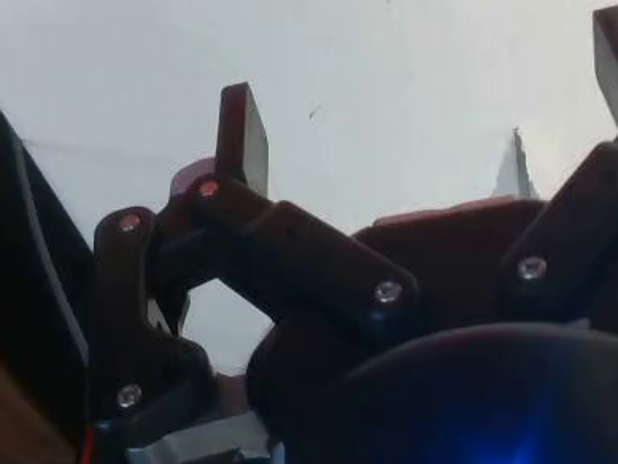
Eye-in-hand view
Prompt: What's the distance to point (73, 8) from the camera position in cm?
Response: Roughly 64.7 centimeters.

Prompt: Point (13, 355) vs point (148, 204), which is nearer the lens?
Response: Point (148, 204).

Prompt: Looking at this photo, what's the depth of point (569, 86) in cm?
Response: Roughly 70.7 centimeters.

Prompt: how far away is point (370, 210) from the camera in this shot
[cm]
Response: Roughly 81.8 centimeters.

